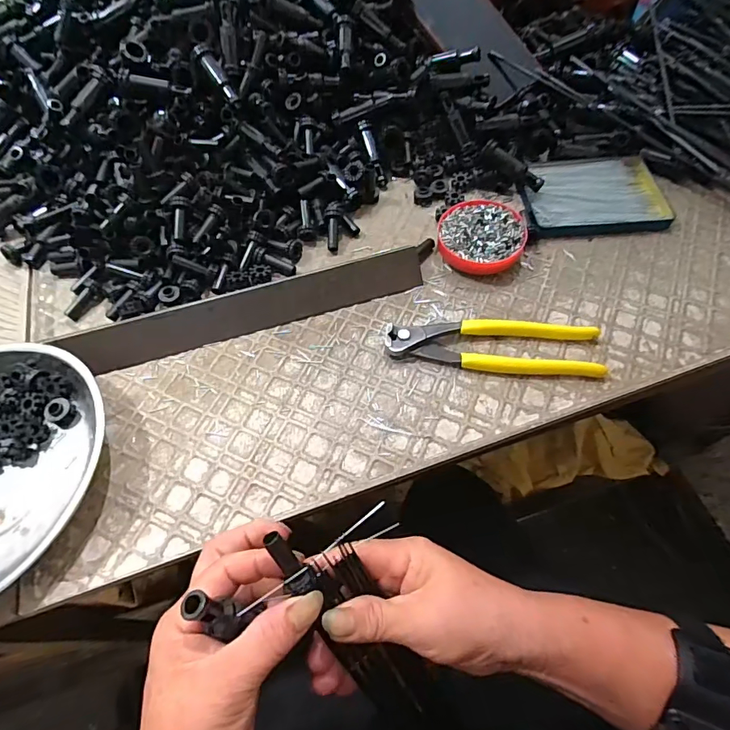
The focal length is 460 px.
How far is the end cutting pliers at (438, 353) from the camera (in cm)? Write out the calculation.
Opposite edges: (386, 351), (603, 364)
Actual span across the view: about 17.4 cm
Span in pixels = sqrt((603 - 386)^2 + (364 - 351)^2) = 217 px
Distance from the camera = focal length * actual span / span in pixels = 460 * 17.4 / 217 = 36.9 cm
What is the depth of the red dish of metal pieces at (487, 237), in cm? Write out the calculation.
Opposite edges: (436, 238), (528, 237)
Actual span across the view: about 8.3 cm
Span in pixels = sqrt((528 - 436)^2 + (238 - 237)^2) = 92 px
Distance from the camera = focal length * actual span / span in pixels = 460 * 8.3 / 92 = 41.5 cm
